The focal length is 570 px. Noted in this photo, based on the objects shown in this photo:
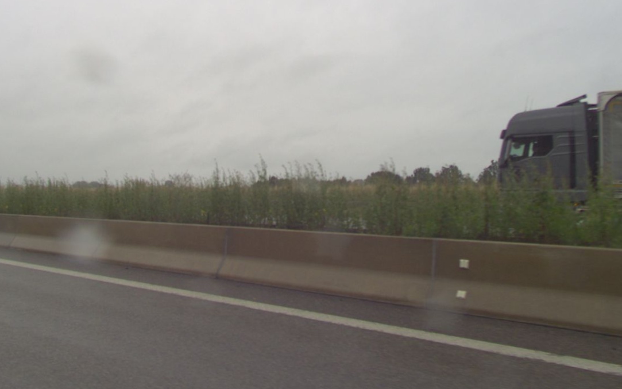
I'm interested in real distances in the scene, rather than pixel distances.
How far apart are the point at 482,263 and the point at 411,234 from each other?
1.01 m

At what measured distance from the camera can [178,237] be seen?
32.3 feet

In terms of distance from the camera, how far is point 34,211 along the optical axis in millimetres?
14327

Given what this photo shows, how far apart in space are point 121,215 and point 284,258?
16.5ft

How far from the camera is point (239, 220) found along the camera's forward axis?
10210 mm

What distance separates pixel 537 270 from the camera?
6452 mm

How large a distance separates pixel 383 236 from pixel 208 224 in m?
4.01

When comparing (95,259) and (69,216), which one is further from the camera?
(69,216)

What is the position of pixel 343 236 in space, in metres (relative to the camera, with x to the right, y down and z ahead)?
(0.49, 0.62, 8.96)

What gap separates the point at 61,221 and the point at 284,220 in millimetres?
5557

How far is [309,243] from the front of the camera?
8212mm

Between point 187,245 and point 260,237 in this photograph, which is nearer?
point 260,237

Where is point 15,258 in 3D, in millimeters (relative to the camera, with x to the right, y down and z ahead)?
(-6517, 1389, 12111)

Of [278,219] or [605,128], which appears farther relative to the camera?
[605,128]

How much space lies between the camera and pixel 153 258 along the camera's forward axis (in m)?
10.0

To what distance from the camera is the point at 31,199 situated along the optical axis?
47.0 feet

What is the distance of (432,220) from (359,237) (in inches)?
65.1

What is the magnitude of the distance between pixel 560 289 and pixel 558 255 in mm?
335

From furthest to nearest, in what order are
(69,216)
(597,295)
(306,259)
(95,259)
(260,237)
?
1. (69,216)
2. (95,259)
3. (260,237)
4. (306,259)
5. (597,295)

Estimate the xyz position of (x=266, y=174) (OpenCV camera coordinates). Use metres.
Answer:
(-0.78, -0.33, 9.76)

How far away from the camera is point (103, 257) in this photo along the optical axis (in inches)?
428

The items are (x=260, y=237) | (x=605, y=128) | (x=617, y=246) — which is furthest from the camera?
(x=605, y=128)

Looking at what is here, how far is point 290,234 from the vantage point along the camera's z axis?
31.3ft
